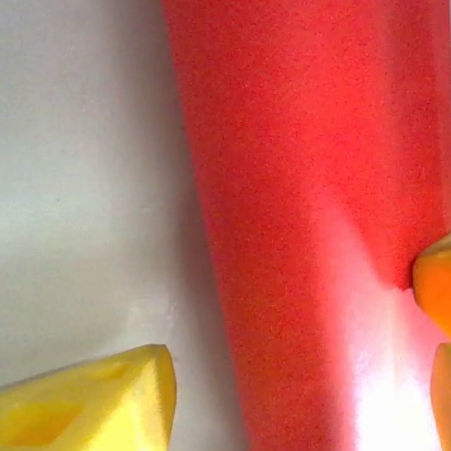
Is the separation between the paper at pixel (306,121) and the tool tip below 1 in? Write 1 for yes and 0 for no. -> 0
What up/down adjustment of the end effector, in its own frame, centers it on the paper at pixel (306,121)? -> 1.5 in up
